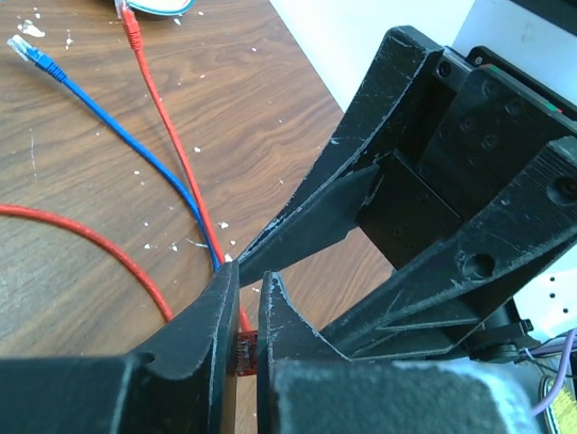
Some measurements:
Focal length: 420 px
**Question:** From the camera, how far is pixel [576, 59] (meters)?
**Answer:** 0.132

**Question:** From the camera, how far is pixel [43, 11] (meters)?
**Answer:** 0.347

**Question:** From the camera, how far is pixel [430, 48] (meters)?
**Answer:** 0.147

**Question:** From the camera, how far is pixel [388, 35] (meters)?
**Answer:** 0.153

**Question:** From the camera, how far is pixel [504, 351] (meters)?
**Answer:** 0.465

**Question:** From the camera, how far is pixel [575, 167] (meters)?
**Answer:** 0.114

